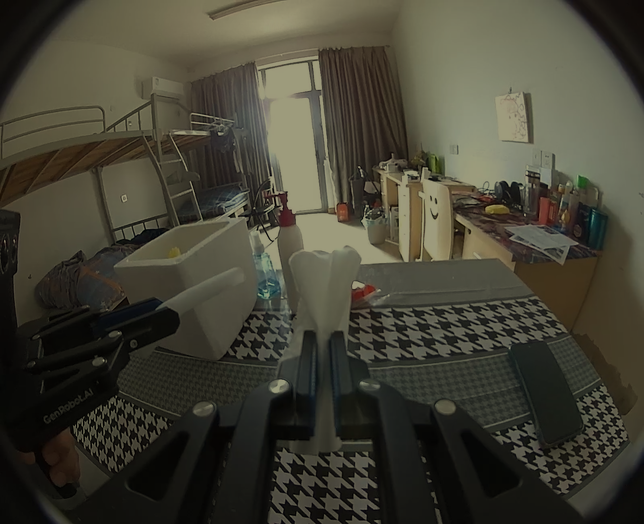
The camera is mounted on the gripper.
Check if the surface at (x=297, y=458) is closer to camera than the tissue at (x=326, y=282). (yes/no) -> no
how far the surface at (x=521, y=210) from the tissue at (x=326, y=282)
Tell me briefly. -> Somewhere around 121.7 centimetres.
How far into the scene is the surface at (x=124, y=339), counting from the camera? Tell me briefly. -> Maybe 10.0 centimetres.
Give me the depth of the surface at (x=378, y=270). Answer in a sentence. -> Its depth is about 51.6 centimetres.
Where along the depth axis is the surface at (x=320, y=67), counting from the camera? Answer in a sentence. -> It's roughly 269.5 centimetres from the lens.
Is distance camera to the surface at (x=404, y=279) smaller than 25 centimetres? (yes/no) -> no
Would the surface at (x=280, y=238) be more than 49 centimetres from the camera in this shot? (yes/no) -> no
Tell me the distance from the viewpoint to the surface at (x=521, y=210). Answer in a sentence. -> The surface at (x=521, y=210) sits about 85.5 centimetres away.
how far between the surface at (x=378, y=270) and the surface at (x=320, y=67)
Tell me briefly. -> About 375.5 centimetres.
